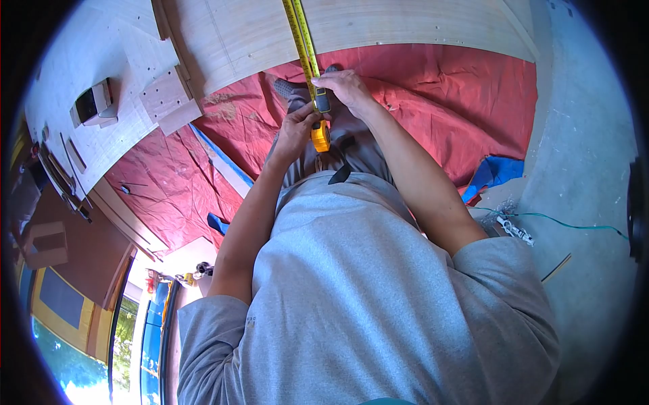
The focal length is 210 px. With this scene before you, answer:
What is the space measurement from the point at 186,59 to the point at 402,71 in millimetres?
1145

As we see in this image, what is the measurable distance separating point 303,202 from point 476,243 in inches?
11.58

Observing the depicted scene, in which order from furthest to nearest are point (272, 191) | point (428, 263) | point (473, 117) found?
point (473, 117), point (272, 191), point (428, 263)

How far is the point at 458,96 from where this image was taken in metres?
1.090

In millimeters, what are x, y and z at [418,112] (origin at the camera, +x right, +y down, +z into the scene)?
(635, -665, 1220)

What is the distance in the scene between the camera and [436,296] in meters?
0.178

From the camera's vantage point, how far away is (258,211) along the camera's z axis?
0.381 meters

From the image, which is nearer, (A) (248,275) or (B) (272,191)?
(A) (248,275)

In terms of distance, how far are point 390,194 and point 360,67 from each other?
973mm

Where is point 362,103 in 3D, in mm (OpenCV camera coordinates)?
(70, -204, 361)

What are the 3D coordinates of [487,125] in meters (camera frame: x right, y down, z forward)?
(1.343, -0.699, 1.230)

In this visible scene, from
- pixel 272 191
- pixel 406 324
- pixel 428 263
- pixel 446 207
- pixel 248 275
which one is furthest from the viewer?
pixel 272 191

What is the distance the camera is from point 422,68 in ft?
3.115

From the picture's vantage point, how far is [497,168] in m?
1.632

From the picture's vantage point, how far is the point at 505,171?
1.644m

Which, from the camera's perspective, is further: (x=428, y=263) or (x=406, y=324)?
(x=428, y=263)

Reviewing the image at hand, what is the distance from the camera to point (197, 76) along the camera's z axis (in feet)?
1.128

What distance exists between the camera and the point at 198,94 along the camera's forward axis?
37.0 cm

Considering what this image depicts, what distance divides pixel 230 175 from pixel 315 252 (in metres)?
1.448

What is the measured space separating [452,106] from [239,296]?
162.5cm

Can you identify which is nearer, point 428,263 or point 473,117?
point 428,263

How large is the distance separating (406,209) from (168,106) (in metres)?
0.597

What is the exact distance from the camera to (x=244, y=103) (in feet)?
3.617
